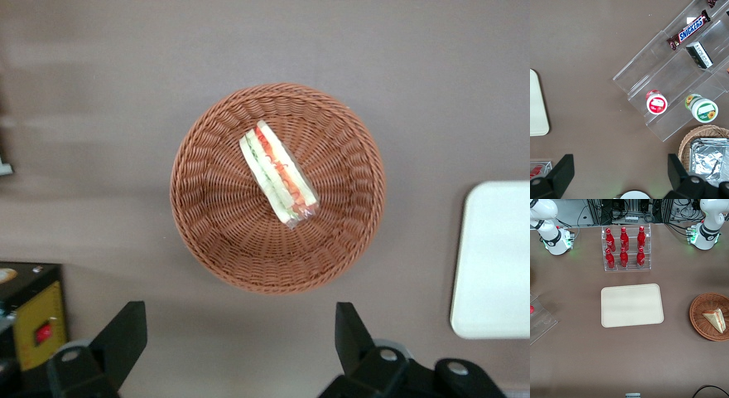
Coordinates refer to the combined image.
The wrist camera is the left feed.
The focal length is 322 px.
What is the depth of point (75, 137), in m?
0.48
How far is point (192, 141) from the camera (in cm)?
42.2
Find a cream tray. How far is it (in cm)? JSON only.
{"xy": [494, 258], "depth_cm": 51.7}
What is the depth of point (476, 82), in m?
0.46
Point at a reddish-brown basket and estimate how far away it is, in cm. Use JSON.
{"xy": [248, 224], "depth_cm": 49.2}
